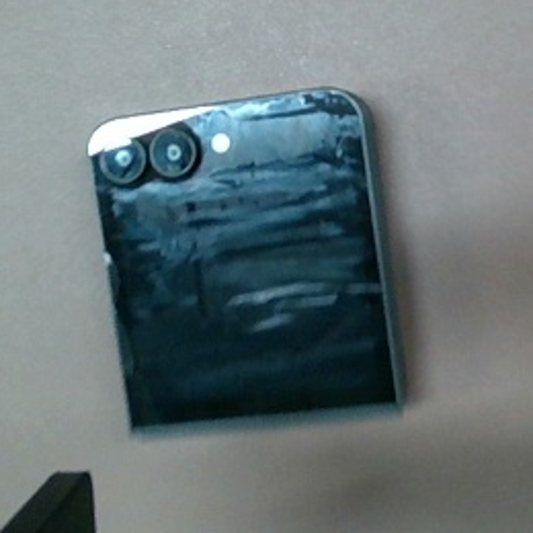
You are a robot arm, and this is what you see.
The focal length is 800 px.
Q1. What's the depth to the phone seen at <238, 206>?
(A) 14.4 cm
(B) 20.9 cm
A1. B

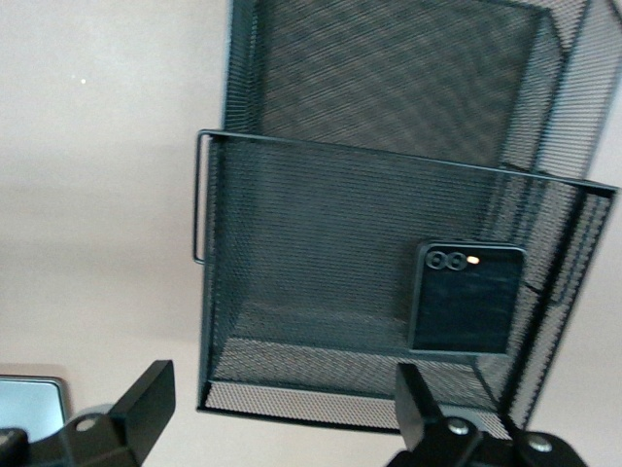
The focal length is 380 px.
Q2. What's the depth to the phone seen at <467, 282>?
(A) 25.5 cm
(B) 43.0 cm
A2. A

